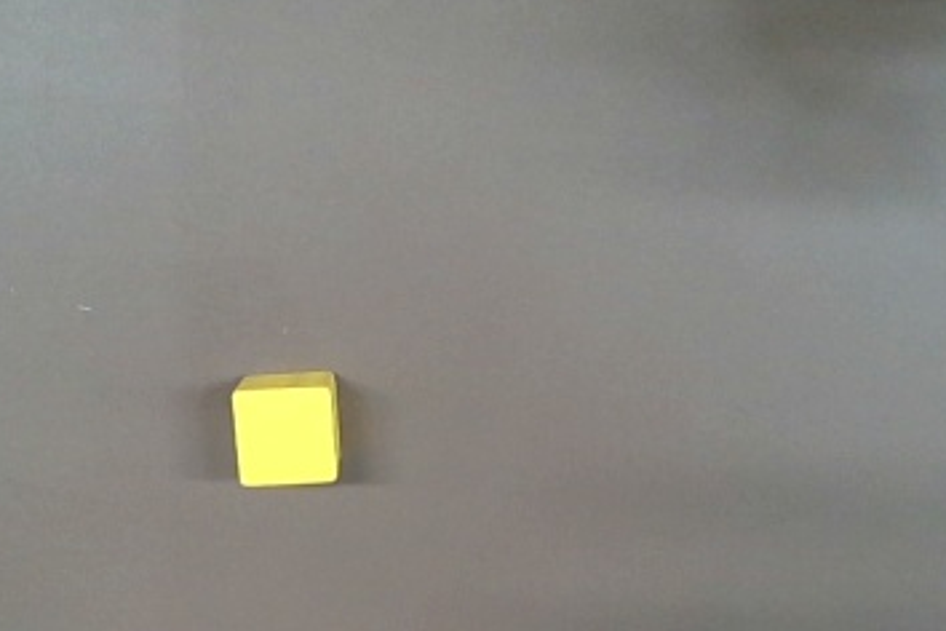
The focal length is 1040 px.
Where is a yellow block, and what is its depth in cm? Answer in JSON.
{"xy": [284, 410], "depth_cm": 51.5}
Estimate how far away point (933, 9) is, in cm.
50.0
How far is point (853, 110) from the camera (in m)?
0.513
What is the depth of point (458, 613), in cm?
58.9
